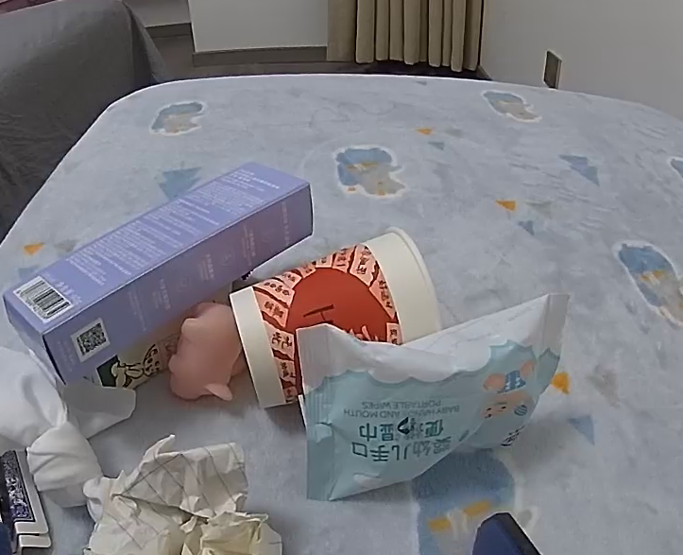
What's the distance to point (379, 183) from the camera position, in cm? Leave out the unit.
43.6
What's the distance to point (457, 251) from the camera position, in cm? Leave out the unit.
36.8
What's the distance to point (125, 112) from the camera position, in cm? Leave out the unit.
56.8
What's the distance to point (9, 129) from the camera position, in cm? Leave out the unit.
75.9
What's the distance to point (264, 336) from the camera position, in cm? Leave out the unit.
23.1
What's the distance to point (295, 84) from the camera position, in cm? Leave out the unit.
61.9
